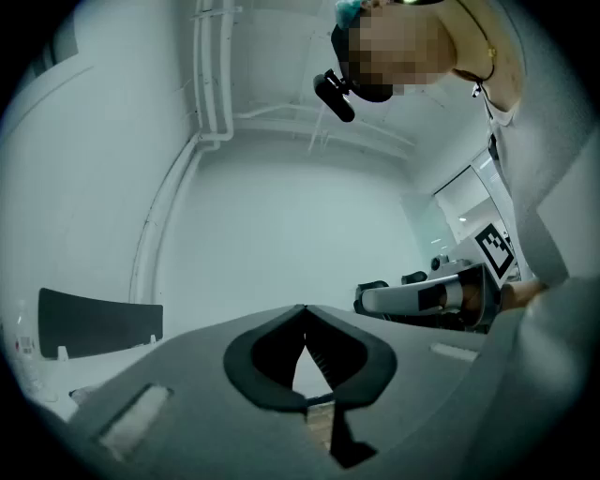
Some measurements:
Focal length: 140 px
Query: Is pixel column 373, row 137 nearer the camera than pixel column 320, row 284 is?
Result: no
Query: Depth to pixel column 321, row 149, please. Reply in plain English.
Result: Seen from the camera, pixel column 321, row 149 lies at a depth of 6.7 feet.
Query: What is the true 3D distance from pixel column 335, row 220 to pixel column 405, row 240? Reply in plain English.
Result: The Euclidean distance from pixel column 335, row 220 to pixel column 405, row 240 measures 3.6 feet.
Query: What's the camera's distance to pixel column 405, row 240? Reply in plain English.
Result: Relative to the camera, pixel column 405, row 240 sits at a depth of 5.7 feet.
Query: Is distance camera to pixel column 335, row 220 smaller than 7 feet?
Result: yes
